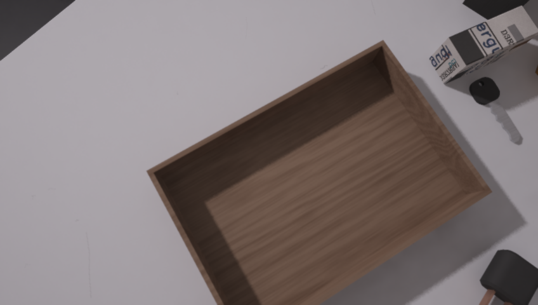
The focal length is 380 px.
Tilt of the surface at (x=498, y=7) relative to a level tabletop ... 90°
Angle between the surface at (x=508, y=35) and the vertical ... 90°
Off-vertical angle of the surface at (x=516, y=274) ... 90°
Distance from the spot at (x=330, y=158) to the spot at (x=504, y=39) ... 14.1 centimetres
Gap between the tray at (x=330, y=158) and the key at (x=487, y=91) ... 4.7 centimetres
